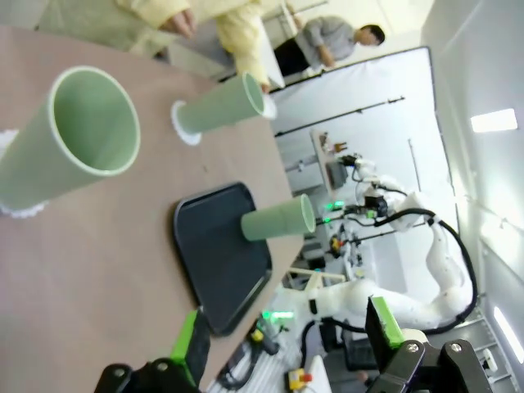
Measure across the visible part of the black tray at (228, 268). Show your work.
True size ≈ 26.3 cm
Opposite edges: (204, 193), (243, 314)
Size in the image = √((243 − 204)² + (314 − 193)²) = 127 px
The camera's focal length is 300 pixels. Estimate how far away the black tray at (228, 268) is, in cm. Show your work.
Distance from the camera = focal length × true size ÷ size in the image = 300 × 26.3 ÷ 127 = 62.1 cm
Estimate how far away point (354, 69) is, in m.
2.492
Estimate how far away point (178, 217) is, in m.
0.493
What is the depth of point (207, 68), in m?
2.702
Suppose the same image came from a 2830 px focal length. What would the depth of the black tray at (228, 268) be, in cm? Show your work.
Distance from the camera = focal length × true size ÷ size in the image = 2830 × 26.3 ÷ 127 = 586.1 cm
